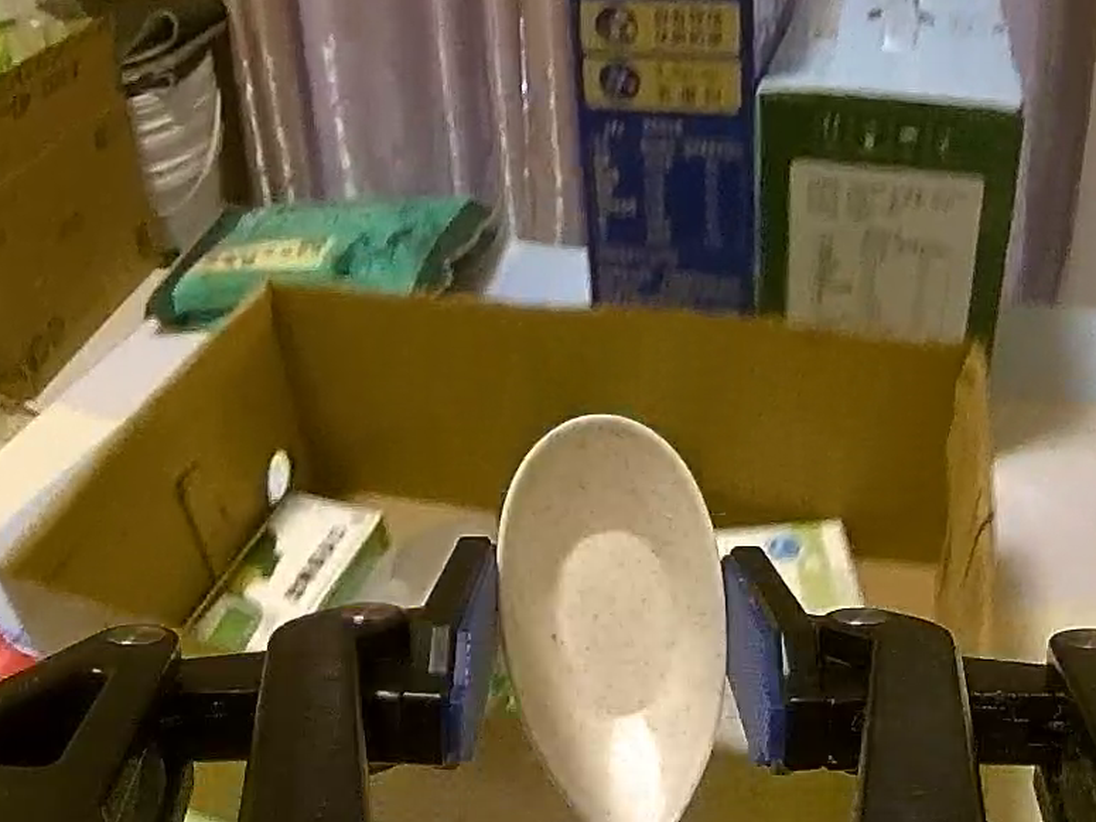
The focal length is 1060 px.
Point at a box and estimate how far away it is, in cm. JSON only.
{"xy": [891, 94], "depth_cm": 45.6}
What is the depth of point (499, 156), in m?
1.603
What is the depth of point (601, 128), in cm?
51.4
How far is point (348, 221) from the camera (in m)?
0.699
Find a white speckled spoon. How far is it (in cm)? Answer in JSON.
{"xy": [608, 553], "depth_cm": 13.3}
